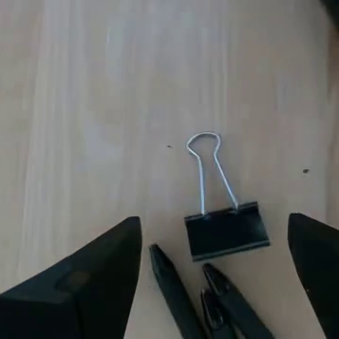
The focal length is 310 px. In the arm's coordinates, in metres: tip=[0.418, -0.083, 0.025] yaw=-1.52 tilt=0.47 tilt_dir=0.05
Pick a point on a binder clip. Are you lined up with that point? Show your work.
Binder clip: at (225, 227)
Spot straight below the gripper: (206, 220)
Gap right in the image ≈ 0.008 m
Gap up in the image ≈ -0.002 m
Image right, in the arm's axes = (cos(yaw), sin(yaw)) = (cos(-1.52), sin(-1.52)) = (0.051, -0.999)
Image up, in the arm's axes = (-sin(yaw), cos(yaw)) = (0.999, 0.051)
Move = gap right × image right + gap up × image up = 0.008 × (0.051, -0.999) + (-0.002) × (0.999, 0.051) = (-0.002, -0.008) m
New position = tip + move = (0.418, -0.083) + (-0.002, -0.008) = (0.416, -0.091) m
Distance to move = √((-0.002)² + (-0.008)²) = 0.008 m
Lined up (within 0.02 m)? 0.008 < 0.02, so yes
